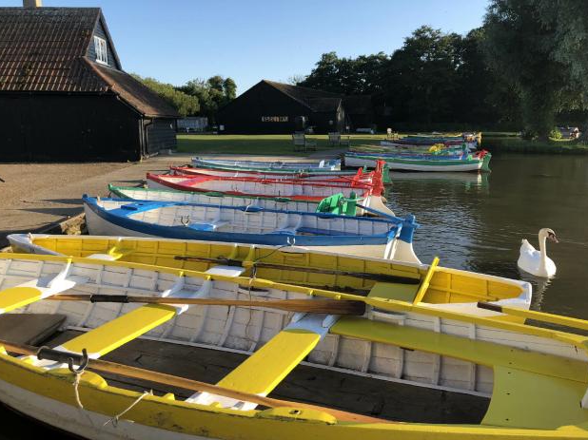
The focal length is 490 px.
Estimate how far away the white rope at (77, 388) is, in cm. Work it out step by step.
Edge pixels: (78, 371), (78, 408)
Actual size ≈ 29.8 cm
Size in pixels = 408 − 371 = 37 px
Distance = focal length × actual size ÷ size in pixels = 490 × 29.8 ÷ 37 = 394.6 cm
